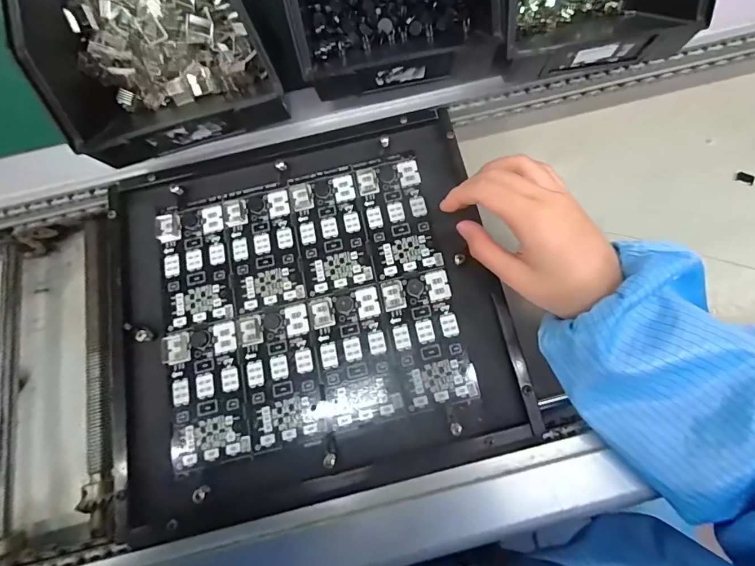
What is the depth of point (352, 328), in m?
0.315
